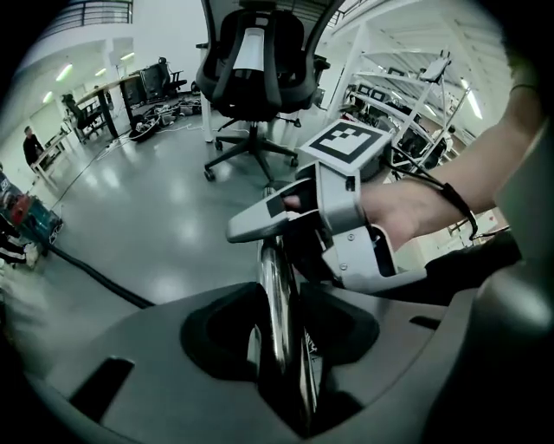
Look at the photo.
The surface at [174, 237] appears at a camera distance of 51.1 cm.
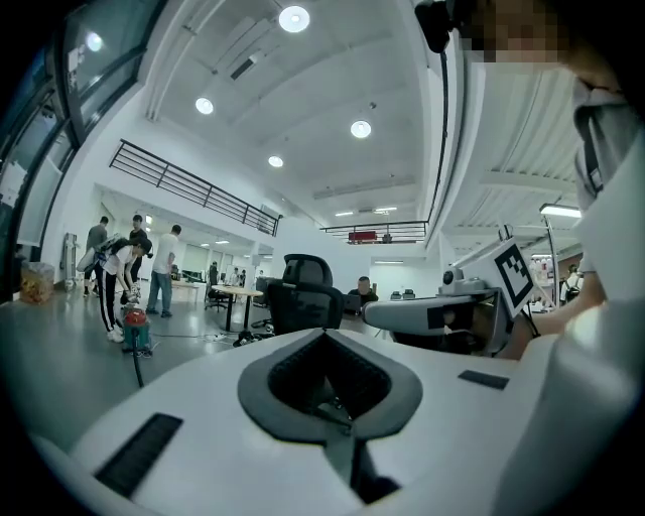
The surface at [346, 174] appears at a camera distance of 673.7 cm.
